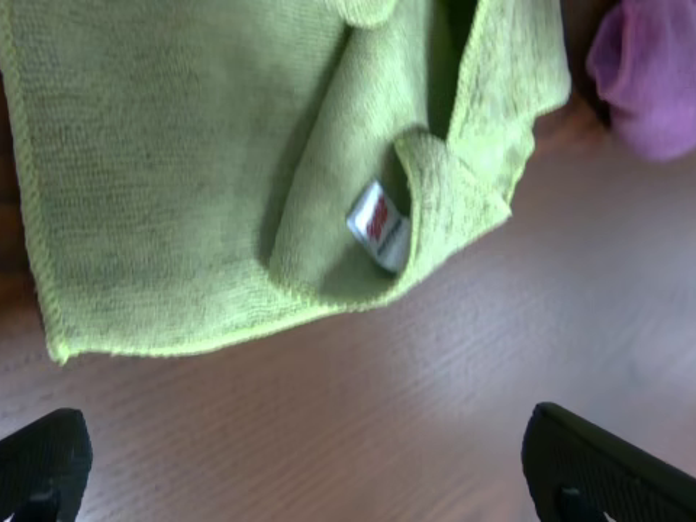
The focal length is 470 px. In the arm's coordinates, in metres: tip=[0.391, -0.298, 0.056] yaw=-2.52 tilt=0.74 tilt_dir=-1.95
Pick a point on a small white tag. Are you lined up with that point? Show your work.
Small white tag: pixel (379, 226)
Where the gripper would land if lowered straight down: (168, 355)
Offset right in the picture ≈ 0.067 m
Offset up in the picture ≈ 0.040 m
Picture right, in the arm's axes = (cos(yaw), sin(yaw)) = (cos(-2.52), sin(-2.52)) = (-0.813, -0.582)
Picture up, in the arm's axes = (-sin(yaw), cos(yaw)) = (0.582, -0.813)
Move = offset right × picture right + offset up × picture up = 0.067 × (-0.813, -0.582) + 0.040 × (0.582, -0.813) = (-0.031, -0.072) m
Goal = tip + move = (0.391, -0.298) + (-0.031, -0.072) = (0.360, -0.370) m
Length of the move = √((-0.031)² + (-0.072)²) = 0.078 m
Lined up (within 0.02 m)? 0.078 ≥ 0.02, so no
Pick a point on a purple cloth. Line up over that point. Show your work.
Purple cloth: pixel (673, 58)
Where the gripper would land if lowered straight down: (168, 355)
Offset right in the picture ≈ 0.221 m
Offset up in the picture ≈ 0.121 m
Picture right, in the arm's axes = (cos(yaw), sin(yaw)) = (cos(-2.52), sin(-2.52)) = (-0.813, -0.582)
Picture up, in the arm's axes = (-sin(yaw), cos(yaw)) = (0.582, -0.813)
Move = offset right × picture right + offset up × picture up = 0.221 × (-0.813, -0.582) + 0.121 × (0.582, -0.813) = (-0.109, -0.227) m
Goal = tip + move = (0.391, -0.298) + (-0.109, -0.227) = (0.282, -0.525) m
Length of the move = √((-0.109)² + (-0.227)²) = 0.252 m
Lined up already (within 0.02 m)? 0.252 ≥ 0.02, so no
